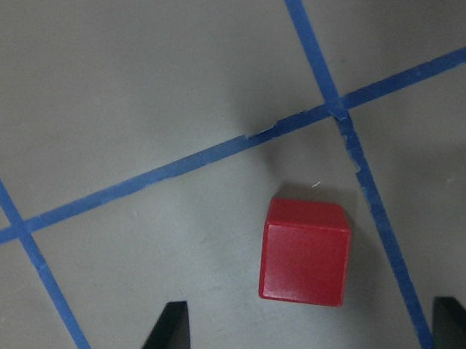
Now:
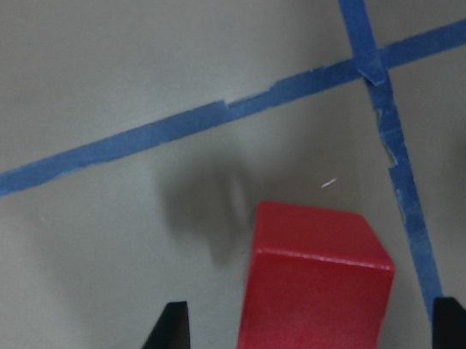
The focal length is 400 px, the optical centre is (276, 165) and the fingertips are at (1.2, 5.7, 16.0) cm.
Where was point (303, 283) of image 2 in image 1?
[296, 243]
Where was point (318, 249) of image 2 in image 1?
[304, 222]
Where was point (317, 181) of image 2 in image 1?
[309, 183]
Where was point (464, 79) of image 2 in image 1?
[399, 113]
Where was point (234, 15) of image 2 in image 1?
[247, 82]
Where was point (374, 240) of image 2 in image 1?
[340, 216]
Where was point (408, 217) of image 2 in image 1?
[372, 205]
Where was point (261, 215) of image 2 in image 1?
[271, 205]
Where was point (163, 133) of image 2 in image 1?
[208, 158]
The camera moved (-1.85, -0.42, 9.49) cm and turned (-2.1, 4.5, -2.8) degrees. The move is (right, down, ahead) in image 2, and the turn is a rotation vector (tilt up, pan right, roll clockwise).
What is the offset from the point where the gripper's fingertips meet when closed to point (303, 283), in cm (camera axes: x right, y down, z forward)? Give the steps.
Same point in image 1: (296, 243)
Lens distortion: small
Without the rotation = (296, 243) rotated by (2.1, -4.5, 2.8) degrees = (261, 228)
Shift in y = 228 - 283 = -55 px
Pixels from centre = 228 - 165 = 63 px
Depth = (focal length * move down - pixels from centre * move ahead) / shift = (400 * (-0.42) - 63 * 9.49) / (-55) = (-168 - 597.87) / (-55) = -765.87 / (-55) = 13.9 cm
Right of the camera = (x - centre x) * depth / focal length = (303 - 276) * 13.9 / 400 = 0.9 cm
Down from the camera = (y - centre y) * depth / focal length = (283 - 165) * 13.9 / 400 = 4.1 cm
Offset = (right, down, depth) - fingertips = (0.9, 4.1, 13.9) - (1.2, 5.7, 16.0) = (-0.3, -1.6, -2.1) cm
Between the fingers? no
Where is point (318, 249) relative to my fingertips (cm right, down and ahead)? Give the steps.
Same point in image 1: (304, 222)
Lens distortion: small
Without the rotation = (304, 222) rotated by (2.1, -4.5, 2.8) degrees = (270, 208)
Shift in x = 270 - 318 = -48 px
Pixels from centre = 270 - 276 = -6 px
Depth = (focal length * move right - pixels from centre * move ahead) / shift = (400 * (-1.85) - (-6) * 9.49) / (-48) = (-740 - (-56.94)) / (-48) = -683.06 / (-48) = 14.2 cm
Right of the camera = (x - centre x) * depth / focal length = (318 - 276) * 14.2 / 400 = 1.5 cm
Down from the camera = (y - centre y) * depth / focal length = (249 - 165) * 14.2 / 400 = 3.0 cm
Offset = (right, down, depth) - fingertips = (1.5, 3.0, 14.2) - (1.2, 5.7, 16.0) = (0.3, -2.7, -1.8) cm
Between the fingers? no
